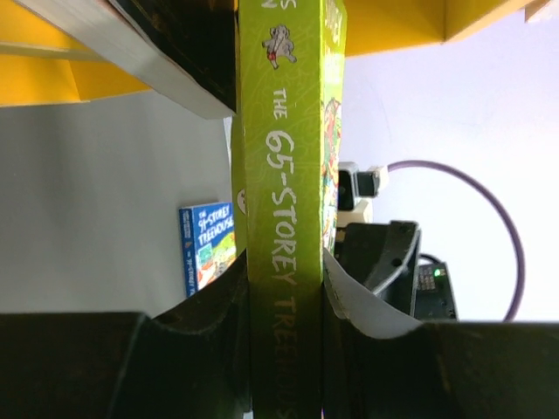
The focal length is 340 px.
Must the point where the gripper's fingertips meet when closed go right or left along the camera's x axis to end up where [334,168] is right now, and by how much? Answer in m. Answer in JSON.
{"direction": "right", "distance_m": 0.022}

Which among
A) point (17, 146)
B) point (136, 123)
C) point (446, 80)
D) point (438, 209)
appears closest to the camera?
point (17, 146)

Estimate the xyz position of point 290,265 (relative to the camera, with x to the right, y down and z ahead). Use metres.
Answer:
(0.002, 0.017, 0.104)

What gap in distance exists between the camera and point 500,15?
0.171 m

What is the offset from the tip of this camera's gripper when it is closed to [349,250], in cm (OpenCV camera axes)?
(5.3, 1.4, 13.0)

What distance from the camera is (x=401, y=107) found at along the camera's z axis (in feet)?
2.130

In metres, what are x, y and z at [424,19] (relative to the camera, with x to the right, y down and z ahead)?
(0.095, -0.129, 0.229)

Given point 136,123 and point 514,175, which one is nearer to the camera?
point 136,123

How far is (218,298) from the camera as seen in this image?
8.8 centimetres

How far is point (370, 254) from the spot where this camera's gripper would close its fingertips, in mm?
139

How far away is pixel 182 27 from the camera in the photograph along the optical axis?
0.427ft

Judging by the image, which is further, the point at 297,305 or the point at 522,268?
the point at 522,268

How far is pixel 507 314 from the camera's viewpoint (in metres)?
0.694

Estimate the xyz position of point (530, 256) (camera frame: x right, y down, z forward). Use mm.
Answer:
(483, 90, 661)

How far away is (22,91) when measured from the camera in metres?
0.272

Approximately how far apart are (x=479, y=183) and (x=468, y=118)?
126 mm

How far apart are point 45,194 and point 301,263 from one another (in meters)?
0.295

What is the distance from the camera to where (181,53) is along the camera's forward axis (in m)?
0.129

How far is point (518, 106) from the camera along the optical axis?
1.967 feet

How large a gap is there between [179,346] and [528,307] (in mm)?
840

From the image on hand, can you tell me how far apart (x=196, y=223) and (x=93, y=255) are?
17.3cm

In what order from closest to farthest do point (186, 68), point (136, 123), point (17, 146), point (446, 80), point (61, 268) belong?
point (186, 68) → point (17, 146) → point (61, 268) → point (136, 123) → point (446, 80)

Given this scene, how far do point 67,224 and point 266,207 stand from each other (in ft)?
0.970

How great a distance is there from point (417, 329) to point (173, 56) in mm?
125

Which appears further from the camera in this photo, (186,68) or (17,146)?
(17,146)

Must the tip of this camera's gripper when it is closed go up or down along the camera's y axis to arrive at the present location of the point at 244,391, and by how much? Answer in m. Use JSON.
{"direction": "down", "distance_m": 0.037}

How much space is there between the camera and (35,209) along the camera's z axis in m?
0.290
